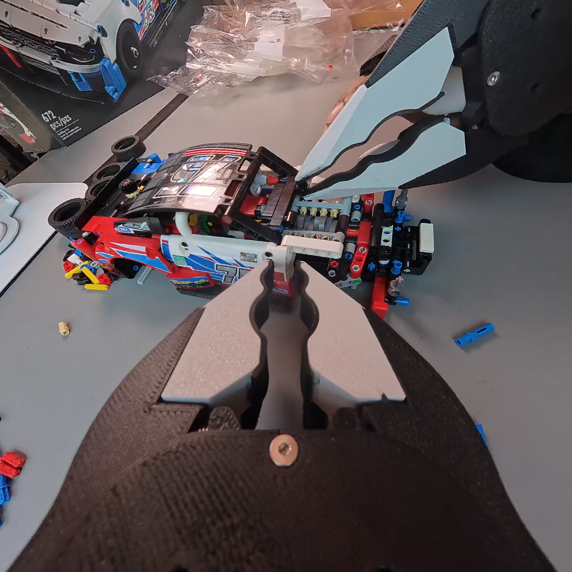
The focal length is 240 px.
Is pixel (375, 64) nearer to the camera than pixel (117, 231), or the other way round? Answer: Pixel (375, 64).
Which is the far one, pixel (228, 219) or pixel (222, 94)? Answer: Pixel (222, 94).
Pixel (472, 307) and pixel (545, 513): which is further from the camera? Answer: Pixel (472, 307).
